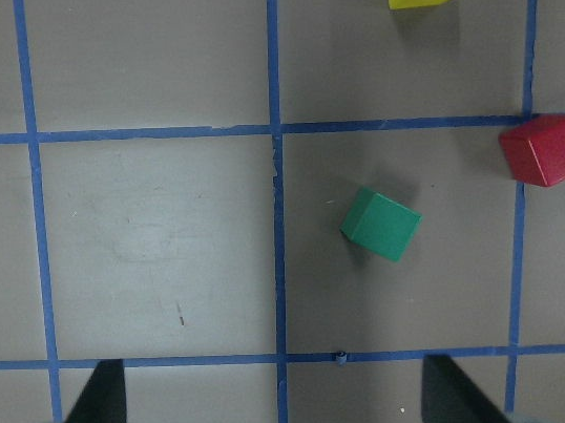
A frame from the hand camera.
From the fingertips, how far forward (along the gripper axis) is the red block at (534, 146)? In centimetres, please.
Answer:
About 27.5 cm.
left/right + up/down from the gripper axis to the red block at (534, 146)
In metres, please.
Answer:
Right 0.249 m, up 0.068 m.
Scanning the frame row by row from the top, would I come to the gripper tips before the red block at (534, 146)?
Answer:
No.
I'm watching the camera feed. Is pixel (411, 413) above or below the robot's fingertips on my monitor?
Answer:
Below.
